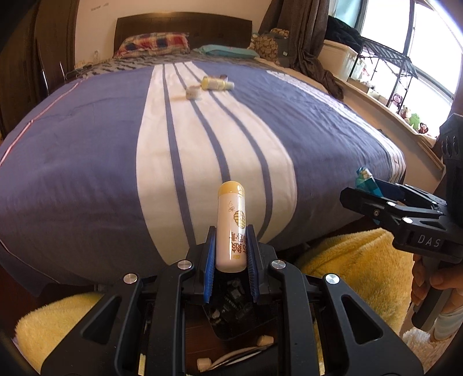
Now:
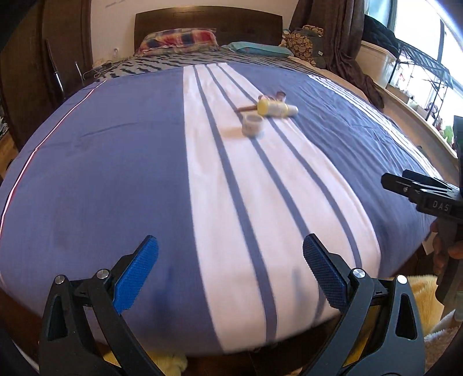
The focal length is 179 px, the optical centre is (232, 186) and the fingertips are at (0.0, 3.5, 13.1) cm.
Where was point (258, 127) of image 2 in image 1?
[196, 93]
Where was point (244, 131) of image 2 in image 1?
[187, 97]
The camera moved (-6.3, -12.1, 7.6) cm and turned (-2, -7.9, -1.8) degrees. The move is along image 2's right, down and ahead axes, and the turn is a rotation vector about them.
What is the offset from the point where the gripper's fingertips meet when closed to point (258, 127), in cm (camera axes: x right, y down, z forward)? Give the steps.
Match in image 1: (196, 93)
Lens distortion: too large to triangulate
Estimated depth ≈ 25.8 cm
Right of the camera ≈ 3.9 cm
Down from the camera ≈ -9.0 cm
Offset = (right, down, depth) − fingertips = (3.9, -9.0, 25.8) − (0.0, 3.5, 13.1) = (3.9, -12.5, 12.7) cm
Between the fingers? no
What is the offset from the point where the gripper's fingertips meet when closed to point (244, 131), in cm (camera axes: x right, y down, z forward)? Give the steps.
Match in image 1: (187, 97)
Lens distortion: too large to triangulate
Estimated depth ≈ 27.0 cm
Right of the camera ≈ 1.8 cm
Down from the camera ≈ -8.6 cm
Offset = (right, down, depth) − fingertips = (1.8, -8.6, 27.0) − (0.0, 3.5, 13.1) = (1.8, -12.1, 13.9) cm
Between the fingers? no
